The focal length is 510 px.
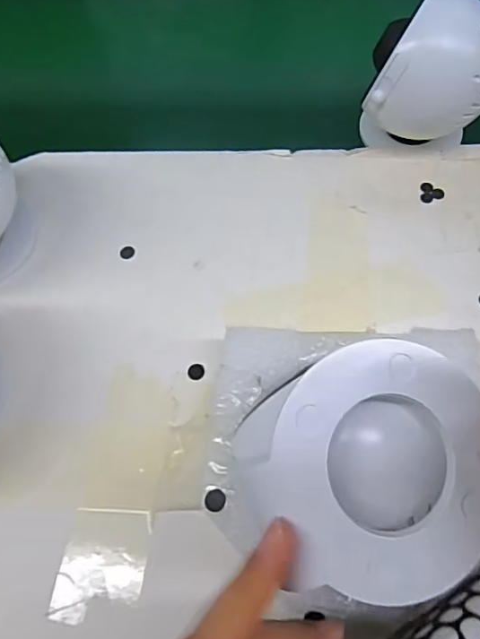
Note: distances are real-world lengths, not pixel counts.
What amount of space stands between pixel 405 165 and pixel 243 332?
0.646ft

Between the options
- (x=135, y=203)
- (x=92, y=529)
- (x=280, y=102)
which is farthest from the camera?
(x=280, y=102)

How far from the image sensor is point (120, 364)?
0.352 meters

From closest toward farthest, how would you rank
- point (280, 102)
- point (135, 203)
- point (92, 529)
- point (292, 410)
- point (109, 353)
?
1. point (292, 410)
2. point (92, 529)
3. point (109, 353)
4. point (135, 203)
5. point (280, 102)

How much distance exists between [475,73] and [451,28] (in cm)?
3.4

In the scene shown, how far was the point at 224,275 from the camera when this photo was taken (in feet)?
1.207

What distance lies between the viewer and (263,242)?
1.224 feet

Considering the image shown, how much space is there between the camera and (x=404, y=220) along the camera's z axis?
36.7cm

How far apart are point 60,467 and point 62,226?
17.3 centimetres

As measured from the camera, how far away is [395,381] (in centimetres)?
19.2

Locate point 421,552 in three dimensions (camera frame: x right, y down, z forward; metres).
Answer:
(0.063, 0.079, 0.186)

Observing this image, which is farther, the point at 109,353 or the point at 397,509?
the point at 109,353

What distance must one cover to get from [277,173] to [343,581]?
0.290 metres

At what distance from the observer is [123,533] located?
1.013 ft

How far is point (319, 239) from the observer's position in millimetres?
368

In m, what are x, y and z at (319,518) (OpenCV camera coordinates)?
(0.028, 0.066, 0.185)

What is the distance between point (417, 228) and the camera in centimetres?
36.3

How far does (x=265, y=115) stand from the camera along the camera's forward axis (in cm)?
123.6

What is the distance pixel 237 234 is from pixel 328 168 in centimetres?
9.1

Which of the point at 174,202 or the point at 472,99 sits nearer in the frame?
the point at 472,99

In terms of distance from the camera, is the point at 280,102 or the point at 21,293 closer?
the point at 21,293

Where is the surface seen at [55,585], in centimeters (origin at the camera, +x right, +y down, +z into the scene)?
(-9.3, 13.4, 30.3)

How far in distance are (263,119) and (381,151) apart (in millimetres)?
937
